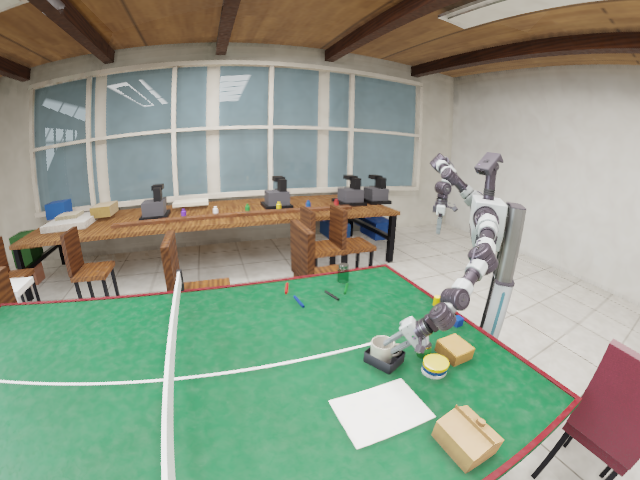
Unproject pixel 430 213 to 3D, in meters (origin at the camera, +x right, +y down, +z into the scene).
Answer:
(2.365, -0.567, 6.266)

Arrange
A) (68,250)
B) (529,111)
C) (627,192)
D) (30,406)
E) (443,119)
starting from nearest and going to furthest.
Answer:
1. (30,406)
2. (68,250)
3. (627,192)
4. (529,111)
5. (443,119)

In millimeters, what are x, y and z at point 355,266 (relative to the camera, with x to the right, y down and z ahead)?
(441, 329, 3785)

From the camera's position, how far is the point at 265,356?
114.9 centimetres

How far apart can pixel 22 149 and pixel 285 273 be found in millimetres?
4798

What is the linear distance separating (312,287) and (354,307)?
31.6 centimetres

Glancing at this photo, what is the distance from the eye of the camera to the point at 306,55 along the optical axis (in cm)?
443.6

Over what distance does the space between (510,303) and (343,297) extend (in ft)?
8.15

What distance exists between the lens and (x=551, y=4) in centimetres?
160.6

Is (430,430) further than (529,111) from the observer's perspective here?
No

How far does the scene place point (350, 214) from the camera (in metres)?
3.70

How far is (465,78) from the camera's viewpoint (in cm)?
522.1

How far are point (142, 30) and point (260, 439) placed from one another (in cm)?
453.2

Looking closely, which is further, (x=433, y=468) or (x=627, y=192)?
(x=627, y=192)

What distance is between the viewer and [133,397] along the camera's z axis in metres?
0.84

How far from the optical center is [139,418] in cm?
75.8

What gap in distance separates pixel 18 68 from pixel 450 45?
658.2 cm

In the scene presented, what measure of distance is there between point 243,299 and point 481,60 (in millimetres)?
4553

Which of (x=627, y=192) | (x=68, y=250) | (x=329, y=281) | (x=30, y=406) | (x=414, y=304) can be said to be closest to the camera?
(x=30, y=406)

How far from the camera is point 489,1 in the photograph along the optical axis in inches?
78.31

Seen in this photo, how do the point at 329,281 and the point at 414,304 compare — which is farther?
the point at 329,281

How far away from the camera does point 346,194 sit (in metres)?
4.12

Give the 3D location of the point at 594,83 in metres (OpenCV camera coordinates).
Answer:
(3.995, -2.278, 2.766)
